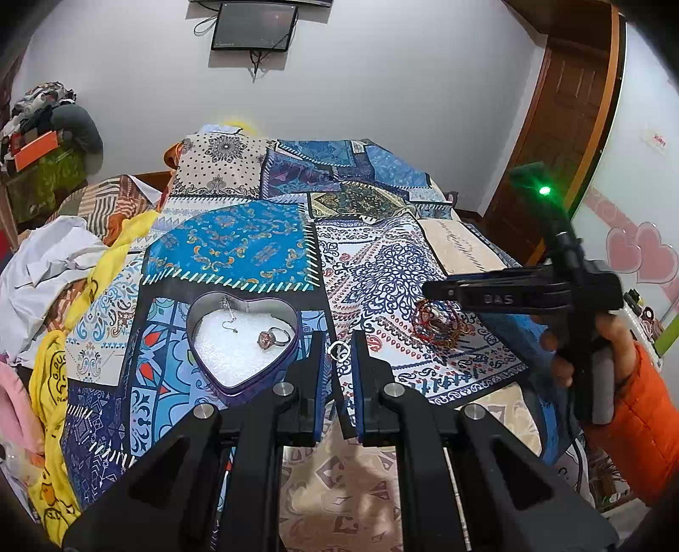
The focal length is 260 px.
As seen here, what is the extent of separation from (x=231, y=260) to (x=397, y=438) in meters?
0.287

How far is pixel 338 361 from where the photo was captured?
0.199 m

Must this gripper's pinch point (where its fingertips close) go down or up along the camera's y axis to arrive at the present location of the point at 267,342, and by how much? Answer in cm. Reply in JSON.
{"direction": "down", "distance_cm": 2.1}

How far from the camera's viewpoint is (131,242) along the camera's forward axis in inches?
13.82

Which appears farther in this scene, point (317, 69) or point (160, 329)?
point (317, 69)

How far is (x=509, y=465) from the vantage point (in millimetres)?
42

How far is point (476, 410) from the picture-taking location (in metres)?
0.061

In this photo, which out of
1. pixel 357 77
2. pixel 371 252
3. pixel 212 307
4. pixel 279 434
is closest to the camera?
pixel 279 434

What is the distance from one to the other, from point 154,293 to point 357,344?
0.244m

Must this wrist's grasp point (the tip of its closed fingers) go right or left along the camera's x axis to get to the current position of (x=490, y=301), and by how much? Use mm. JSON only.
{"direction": "right", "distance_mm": 96}

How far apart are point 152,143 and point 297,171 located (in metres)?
1.133

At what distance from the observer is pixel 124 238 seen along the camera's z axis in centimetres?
37.0

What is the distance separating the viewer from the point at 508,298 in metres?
0.137

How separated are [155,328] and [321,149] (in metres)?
0.785

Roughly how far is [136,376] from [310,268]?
232 millimetres

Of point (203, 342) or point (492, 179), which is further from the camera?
point (492, 179)

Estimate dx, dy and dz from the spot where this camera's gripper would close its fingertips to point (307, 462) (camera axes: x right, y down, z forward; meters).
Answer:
(-0.022, 0.091, 0.009)

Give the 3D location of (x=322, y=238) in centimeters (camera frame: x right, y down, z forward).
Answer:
(-2.5, -4.9, 36.0)

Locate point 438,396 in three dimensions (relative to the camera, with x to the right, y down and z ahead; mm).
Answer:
(71, 89, 165)

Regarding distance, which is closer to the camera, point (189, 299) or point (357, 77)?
point (189, 299)

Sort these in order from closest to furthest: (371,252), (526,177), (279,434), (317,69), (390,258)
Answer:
(279,434), (526,177), (390,258), (371,252), (317,69)

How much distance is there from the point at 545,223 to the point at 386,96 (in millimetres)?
1567

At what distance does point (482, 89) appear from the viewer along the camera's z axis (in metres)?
1.333

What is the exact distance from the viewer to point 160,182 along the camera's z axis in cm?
73.3

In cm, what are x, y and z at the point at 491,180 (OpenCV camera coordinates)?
(136.6, -84.2, 196.0)

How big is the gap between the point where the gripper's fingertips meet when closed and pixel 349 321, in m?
0.115

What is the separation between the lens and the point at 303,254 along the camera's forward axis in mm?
328
